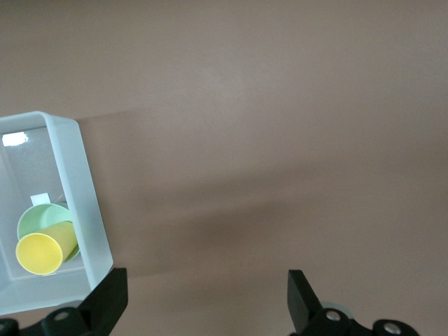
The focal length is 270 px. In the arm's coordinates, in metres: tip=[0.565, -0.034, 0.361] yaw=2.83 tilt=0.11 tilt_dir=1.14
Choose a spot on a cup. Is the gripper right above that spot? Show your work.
Cup: at (44, 248)
Going straight down, the gripper lands at: (223, 165)
Offset right in the image ≈ -0.308 m
Offset up in the image ≈ -0.122 m
Image right, in the arm's axes = (cos(yaw), sin(yaw)) = (cos(2.83), sin(2.83)) = (-0.952, 0.307)
Image up, in the arm's axes = (-sin(yaw), cos(yaw)) = (-0.307, -0.952)
Move = offset right * image right + offset up * image up = -0.308 * (-0.952, 0.307) + (-0.122) * (-0.307, -0.952) = (0.331, 0.022) m
Target = tip + move = (0.565, -0.034) + (0.331, 0.022) = (0.896, -0.012) m
Distance to move = sqrt(0.331^2 + 0.022^2) = 0.332 m
Lined up (within 0.02 m)? 0.332 >= 0.02, so no
